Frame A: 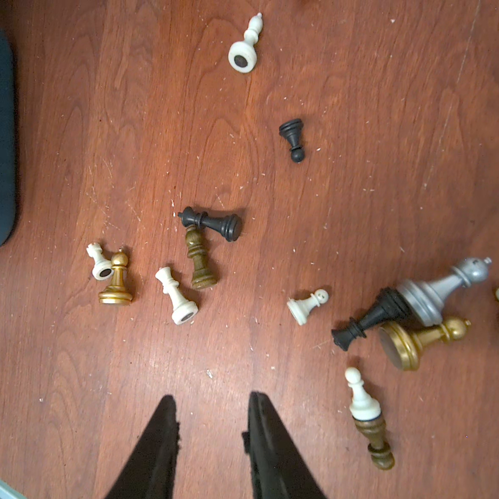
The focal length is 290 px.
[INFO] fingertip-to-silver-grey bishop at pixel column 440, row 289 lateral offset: right 4.4 inches
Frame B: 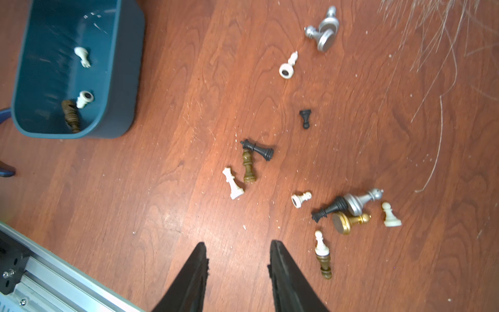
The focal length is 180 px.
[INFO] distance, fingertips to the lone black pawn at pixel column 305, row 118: 7.4 inches
